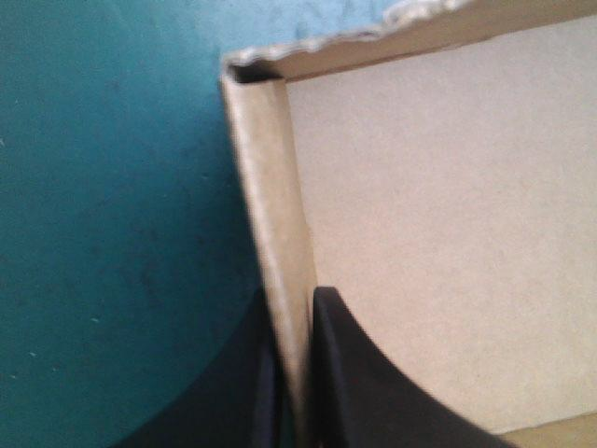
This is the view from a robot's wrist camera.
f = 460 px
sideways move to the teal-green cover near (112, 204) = left: 71 mm
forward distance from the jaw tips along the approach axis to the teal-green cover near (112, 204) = 67 mm
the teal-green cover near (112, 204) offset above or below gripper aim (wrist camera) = up: 7 mm
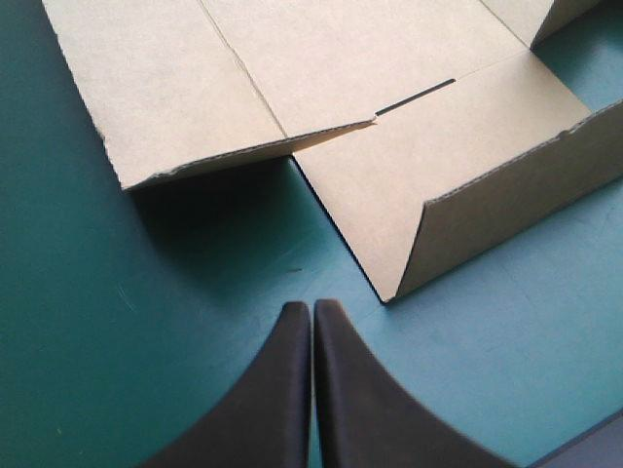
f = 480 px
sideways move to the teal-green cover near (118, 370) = left: 91 mm
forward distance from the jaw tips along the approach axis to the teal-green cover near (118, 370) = 89 mm
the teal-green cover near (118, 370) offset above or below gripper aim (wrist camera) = down: 81 mm
